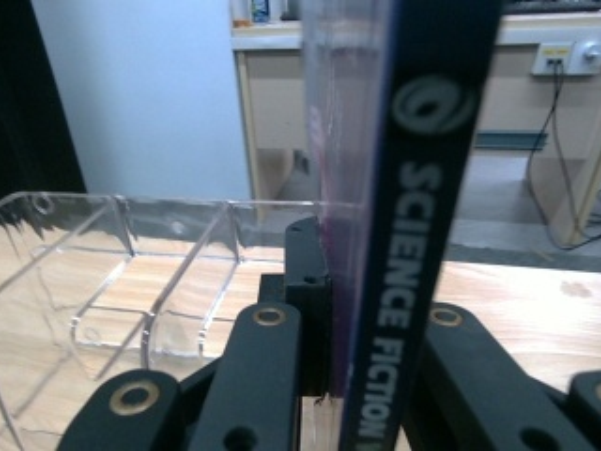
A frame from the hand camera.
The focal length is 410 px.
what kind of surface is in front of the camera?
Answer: it's a light surface with a wood grain look.
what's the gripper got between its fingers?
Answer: it's got a book with a dark spine that says science fiction.
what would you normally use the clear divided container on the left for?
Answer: it's normally used for sorting and storing things in separate sections.
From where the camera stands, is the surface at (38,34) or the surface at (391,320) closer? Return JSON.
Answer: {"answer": "surface at (391,320)"}
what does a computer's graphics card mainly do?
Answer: it mainly renders the images and video that get shown on the screen.
